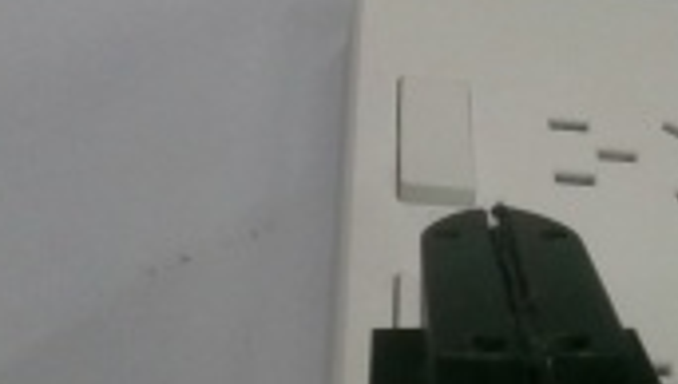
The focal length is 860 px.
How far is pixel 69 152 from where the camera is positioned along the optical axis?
0.18 m

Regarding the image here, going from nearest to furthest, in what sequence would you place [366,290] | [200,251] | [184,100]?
[366,290], [200,251], [184,100]

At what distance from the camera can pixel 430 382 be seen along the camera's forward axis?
0.261 ft

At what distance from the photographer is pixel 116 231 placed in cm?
17.3

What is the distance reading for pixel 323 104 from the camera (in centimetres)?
19.5

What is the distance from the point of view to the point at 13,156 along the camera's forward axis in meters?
0.18

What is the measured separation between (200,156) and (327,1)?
5.6cm

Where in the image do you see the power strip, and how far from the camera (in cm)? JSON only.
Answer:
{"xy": [648, 227], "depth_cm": 15.4}

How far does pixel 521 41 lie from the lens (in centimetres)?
17.8

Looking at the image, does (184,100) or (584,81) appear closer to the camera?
(584,81)

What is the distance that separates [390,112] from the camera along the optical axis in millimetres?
164

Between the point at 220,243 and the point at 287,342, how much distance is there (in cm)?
2.5

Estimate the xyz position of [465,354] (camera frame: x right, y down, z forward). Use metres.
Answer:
(0.012, 0.015, 0.078)

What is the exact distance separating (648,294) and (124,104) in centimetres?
11.6

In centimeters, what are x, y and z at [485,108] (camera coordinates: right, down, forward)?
(2.9, -1.6, 16.6)

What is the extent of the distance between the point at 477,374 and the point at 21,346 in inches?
4.22

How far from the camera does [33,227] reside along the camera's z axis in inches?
6.79

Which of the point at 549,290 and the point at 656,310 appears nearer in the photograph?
the point at 549,290
